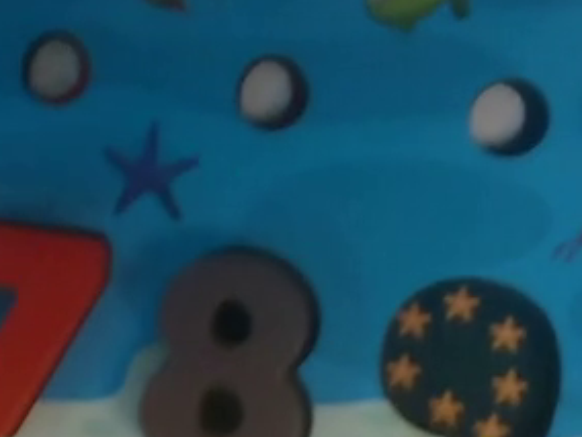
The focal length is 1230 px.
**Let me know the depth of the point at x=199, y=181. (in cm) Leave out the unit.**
21.7

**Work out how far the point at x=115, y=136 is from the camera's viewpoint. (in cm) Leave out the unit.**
21.9

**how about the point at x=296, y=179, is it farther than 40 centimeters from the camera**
Nope

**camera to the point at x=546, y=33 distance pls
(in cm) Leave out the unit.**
21.0

